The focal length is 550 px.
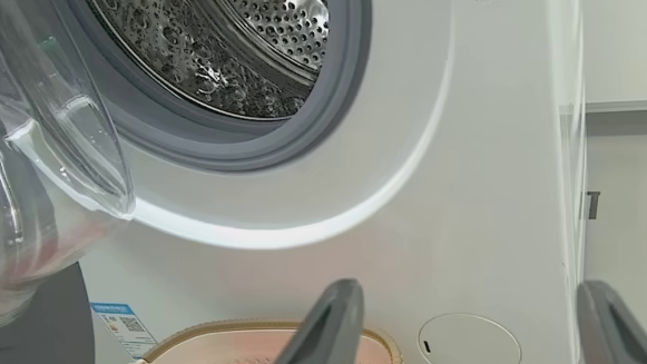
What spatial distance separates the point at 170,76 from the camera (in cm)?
67.5

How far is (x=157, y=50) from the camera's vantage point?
69.3cm

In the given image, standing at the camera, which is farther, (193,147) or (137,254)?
(137,254)

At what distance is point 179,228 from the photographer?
0.56 m

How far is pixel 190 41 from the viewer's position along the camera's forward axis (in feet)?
2.42

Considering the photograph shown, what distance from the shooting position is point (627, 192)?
78.2 cm

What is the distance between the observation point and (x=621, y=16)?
0.82 meters

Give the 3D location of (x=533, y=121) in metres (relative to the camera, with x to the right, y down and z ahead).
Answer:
(0.139, -0.041, 0.358)

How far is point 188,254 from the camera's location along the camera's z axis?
57.0 centimetres

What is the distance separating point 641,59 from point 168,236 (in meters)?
0.76

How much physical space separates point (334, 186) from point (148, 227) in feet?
0.65

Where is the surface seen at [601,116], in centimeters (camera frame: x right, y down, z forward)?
(53.3, -13.3, 101.0)

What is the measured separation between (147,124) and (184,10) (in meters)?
0.29

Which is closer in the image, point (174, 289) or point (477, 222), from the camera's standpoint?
point (477, 222)

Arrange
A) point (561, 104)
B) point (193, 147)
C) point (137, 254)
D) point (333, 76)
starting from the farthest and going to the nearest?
point (137, 254), point (193, 147), point (333, 76), point (561, 104)

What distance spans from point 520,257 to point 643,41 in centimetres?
60.2

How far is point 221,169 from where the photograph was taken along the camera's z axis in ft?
1.70
